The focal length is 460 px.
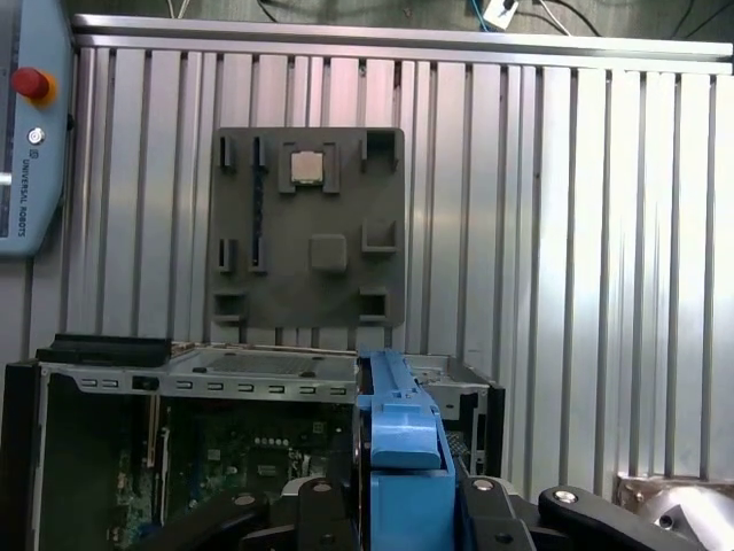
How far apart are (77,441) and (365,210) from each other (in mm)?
342

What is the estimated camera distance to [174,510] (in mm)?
425

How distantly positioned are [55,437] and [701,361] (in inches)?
25.13

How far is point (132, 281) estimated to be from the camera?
49.8 cm

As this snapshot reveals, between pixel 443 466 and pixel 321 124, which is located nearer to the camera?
pixel 443 466

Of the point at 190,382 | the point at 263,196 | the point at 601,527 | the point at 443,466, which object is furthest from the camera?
the point at 263,196

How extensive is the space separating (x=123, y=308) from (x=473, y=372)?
1.238 ft

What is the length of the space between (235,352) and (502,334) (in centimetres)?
28.5

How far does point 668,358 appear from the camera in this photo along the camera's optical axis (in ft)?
1.667

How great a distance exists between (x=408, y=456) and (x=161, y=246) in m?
0.457

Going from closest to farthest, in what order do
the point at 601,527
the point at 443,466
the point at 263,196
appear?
the point at 601,527 < the point at 443,466 < the point at 263,196

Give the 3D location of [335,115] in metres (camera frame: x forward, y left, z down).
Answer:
(0.507, 0.032, -0.184)

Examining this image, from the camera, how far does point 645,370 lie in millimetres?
507

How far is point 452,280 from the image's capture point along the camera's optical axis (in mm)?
505

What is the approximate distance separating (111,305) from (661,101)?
2.165ft

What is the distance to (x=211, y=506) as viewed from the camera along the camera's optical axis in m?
0.103

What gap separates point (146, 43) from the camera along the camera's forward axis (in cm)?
50.4

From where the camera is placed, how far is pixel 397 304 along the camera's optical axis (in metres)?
0.499

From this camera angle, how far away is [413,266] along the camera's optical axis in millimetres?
504

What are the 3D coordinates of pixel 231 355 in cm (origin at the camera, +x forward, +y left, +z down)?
(42.1, 12.3, 6.9)

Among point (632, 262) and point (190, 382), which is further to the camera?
point (632, 262)

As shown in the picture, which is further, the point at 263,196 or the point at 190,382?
the point at 263,196

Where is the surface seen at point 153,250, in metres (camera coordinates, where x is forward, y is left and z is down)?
(0.500, 0.233, -0.033)
